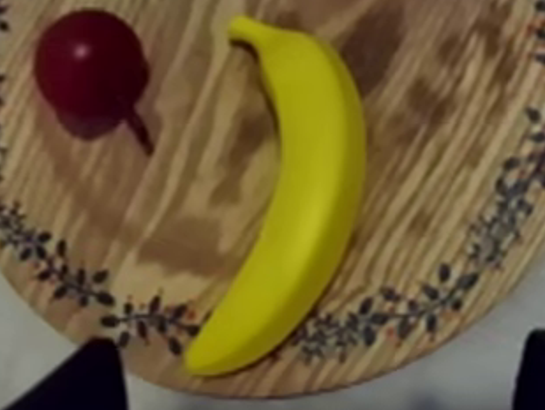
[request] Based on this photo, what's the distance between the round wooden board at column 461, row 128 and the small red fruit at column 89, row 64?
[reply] 16.9 centimeters
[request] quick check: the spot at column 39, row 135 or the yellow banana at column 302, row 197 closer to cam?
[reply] the yellow banana at column 302, row 197
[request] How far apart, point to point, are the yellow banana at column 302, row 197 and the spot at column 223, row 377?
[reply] 8.7 centimeters
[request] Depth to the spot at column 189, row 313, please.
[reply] 30.0 centimeters
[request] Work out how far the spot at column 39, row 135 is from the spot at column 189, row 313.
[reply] 12.2 centimeters
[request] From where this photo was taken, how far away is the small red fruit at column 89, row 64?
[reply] 29.3 centimeters
